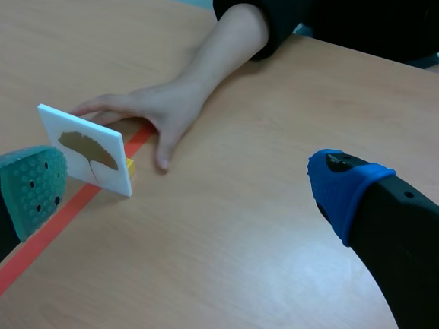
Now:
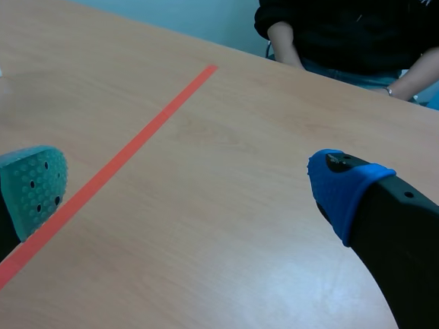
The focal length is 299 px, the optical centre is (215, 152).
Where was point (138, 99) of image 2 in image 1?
[156, 75]
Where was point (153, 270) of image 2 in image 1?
[178, 248]
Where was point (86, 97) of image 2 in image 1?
[104, 75]
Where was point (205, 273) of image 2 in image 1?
[231, 252]
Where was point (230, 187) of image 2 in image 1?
[254, 165]
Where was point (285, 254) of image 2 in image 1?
[313, 234]
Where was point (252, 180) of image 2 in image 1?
[276, 158]
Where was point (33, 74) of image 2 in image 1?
[50, 52]
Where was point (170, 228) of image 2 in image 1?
[194, 207]
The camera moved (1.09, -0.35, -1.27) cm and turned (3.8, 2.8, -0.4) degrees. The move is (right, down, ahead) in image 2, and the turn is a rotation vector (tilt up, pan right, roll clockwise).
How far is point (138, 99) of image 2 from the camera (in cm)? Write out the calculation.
Same point in image 1: (156, 75)
Lens distortion: small
Corrected for the turn = (156, 75) rotated by (-3.8, -2.8, 0.4) degrees = (142, 95)
Disparity in x = 142 - 138 = 4 px, too small to triangulate
Estimated depth ~ 50.4 cm
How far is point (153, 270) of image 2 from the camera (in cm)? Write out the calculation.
Same point in image 1: (178, 248)
Lens distortion: small
Corrected for the turn = (178, 248) rotated by (-3.8, -2.8, 0.4) degrees = (161, 271)
Disparity in x = 161 - 153 = 8 px, too small to triangulate
Estimated depth ~ 30.9 cm
